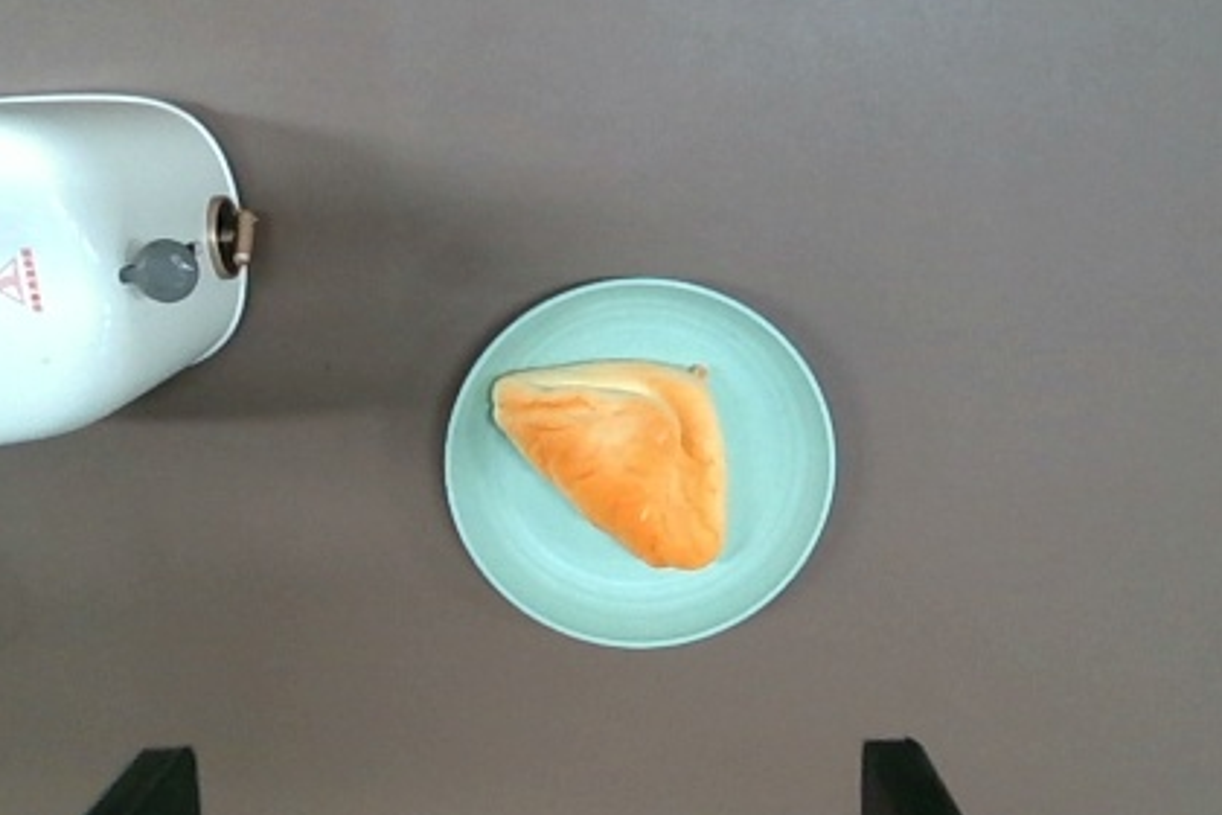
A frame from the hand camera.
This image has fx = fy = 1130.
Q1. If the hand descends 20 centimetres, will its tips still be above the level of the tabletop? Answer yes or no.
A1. yes

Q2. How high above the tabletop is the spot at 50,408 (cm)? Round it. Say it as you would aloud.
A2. sixteen centimetres

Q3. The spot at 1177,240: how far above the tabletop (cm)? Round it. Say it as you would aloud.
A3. zero centimetres

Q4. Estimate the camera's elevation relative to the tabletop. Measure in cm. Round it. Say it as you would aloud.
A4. fifty-seven centimetres

